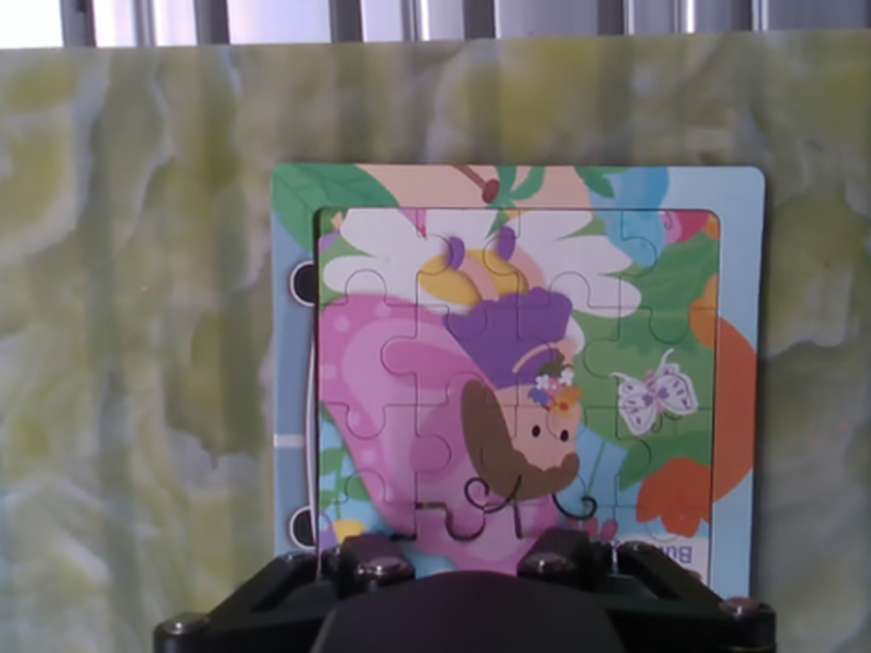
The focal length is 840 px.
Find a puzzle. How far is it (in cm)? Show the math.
Location: (532, 357)
Edges: (314, 377), (754, 380)
Apparent size = sqrt((754 - 314)^2 + (380 - 377)^2) = 440 px
Physical size ≈ 13.7 cm
Depth = focal length * physical size / apparent size = 840 * 13.7 / 440 = 26.2 cm
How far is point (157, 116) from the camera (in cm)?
25.6
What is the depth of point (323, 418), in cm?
26.1
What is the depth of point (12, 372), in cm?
26.2
